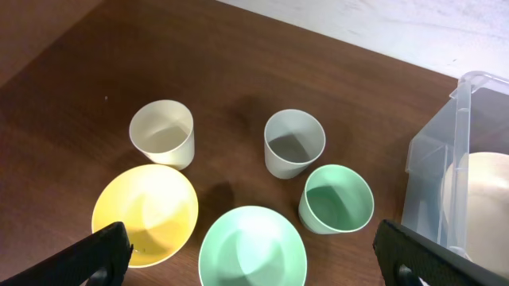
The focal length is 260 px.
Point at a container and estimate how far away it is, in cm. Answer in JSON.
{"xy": [467, 129], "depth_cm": 26.0}
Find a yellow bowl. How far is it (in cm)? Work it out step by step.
Location: (147, 199)
Opposite edges: (113, 180), (182, 245)
Apparent span = √((182 − 113)² + (245 − 180)²) = 95 px
Real span ≈ 11.8 cm
Distance = focal length × real span ÷ apparent span = 260 × 11.8 ÷ 95 = 32.3 cm
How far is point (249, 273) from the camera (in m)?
0.320
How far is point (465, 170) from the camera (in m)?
0.244
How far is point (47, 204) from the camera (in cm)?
34.7
